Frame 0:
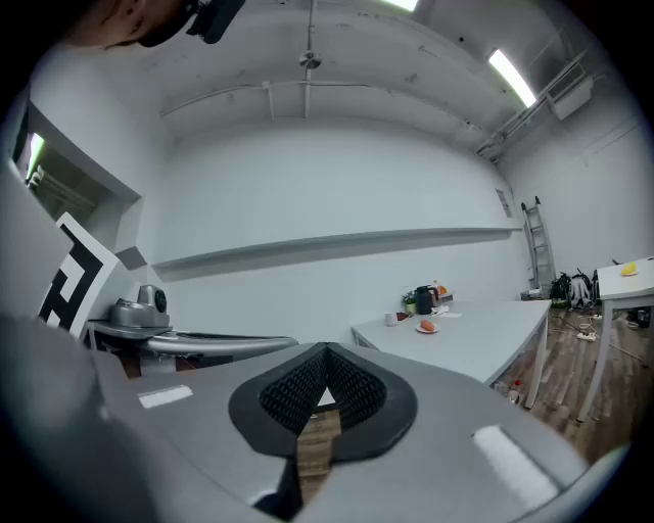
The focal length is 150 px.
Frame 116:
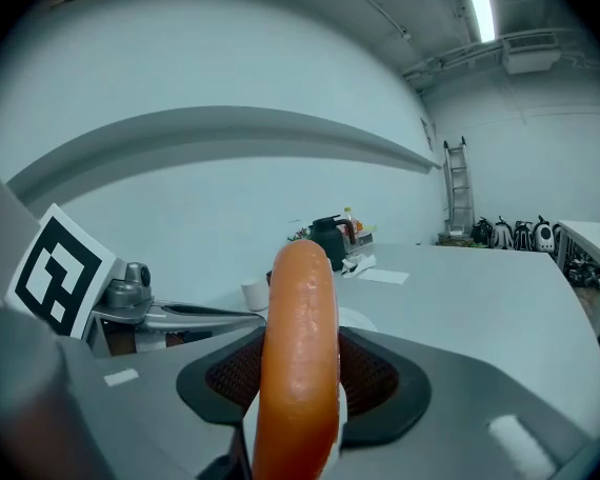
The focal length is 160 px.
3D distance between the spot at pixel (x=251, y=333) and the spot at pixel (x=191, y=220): 63.4 cm
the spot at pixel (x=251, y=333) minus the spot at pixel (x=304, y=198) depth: -74.7 cm
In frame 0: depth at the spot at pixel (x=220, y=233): 106.7 cm
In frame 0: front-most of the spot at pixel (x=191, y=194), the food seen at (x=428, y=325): the food seen at (x=428, y=325)
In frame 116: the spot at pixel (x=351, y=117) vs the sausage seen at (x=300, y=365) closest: the sausage seen at (x=300, y=365)
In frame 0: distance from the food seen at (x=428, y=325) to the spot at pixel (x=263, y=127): 226.3 cm
